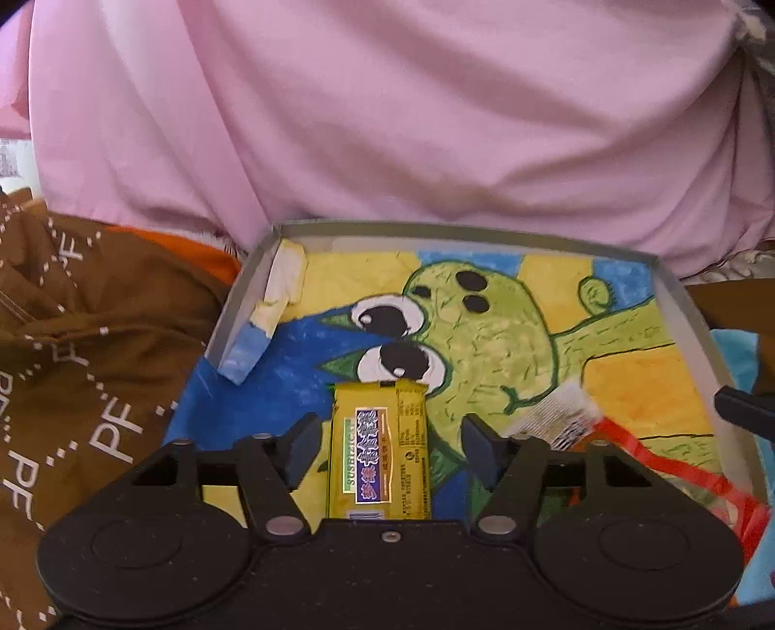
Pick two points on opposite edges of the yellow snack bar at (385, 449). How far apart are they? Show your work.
True size ≈ 5.0 cm
Opposite edges: (331, 449), (427, 449)
Size in pixels = 427 − 331 = 96 px
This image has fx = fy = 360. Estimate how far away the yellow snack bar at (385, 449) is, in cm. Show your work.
Distance from the camera = focal length × true size ÷ size in pixels = 360 × 5.0 ÷ 96 = 18.8 cm
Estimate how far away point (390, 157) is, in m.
0.243
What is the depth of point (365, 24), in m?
0.196
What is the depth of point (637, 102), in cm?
21.0
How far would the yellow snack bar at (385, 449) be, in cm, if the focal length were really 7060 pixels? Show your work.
Distance from the camera = focal length × true size ÷ size in pixels = 7060 × 5.0 ÷ 96 = 367.7 cm
